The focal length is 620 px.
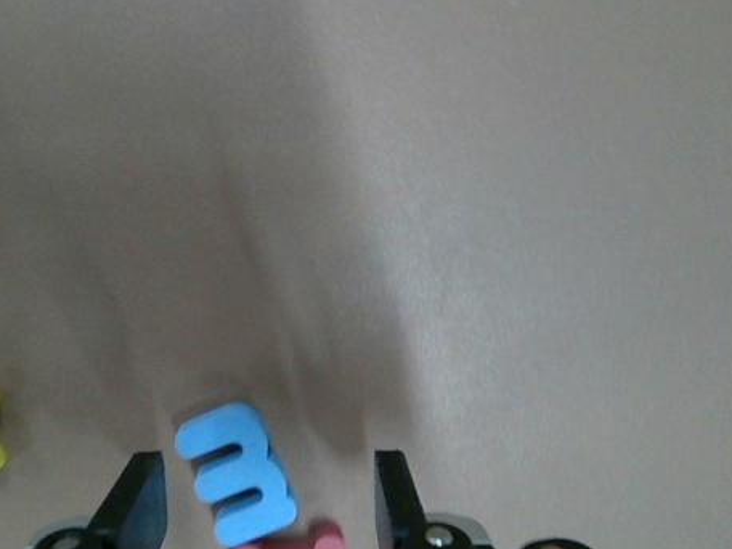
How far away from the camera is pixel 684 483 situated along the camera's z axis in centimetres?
18.5

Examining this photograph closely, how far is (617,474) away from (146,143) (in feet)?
0.522

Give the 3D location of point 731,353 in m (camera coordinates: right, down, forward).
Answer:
(0.102, 0.022, 0.183)

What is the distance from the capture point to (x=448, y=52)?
0.167 metres

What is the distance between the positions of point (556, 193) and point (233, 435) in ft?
0.357

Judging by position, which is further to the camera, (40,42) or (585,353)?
(585,353)

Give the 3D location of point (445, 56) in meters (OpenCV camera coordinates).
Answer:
(0.021, -0.058, 0.167)

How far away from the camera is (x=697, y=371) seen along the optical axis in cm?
18.2

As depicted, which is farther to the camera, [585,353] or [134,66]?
[585,353]

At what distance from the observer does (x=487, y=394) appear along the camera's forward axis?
0.176 meters

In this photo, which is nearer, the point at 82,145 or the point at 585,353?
the point at 82,145

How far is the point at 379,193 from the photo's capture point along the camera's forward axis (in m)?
0.168

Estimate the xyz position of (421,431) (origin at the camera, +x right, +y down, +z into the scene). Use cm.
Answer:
(1.5, 4.3, 17.5)

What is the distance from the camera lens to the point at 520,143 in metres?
0.171

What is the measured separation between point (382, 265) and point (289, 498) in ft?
0.221

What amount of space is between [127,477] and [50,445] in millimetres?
39

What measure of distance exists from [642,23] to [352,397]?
5.05 inches

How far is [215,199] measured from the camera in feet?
0.535

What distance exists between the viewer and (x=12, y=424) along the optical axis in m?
0.162

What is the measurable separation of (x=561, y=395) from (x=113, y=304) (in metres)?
0.126

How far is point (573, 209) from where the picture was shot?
0.572 ft
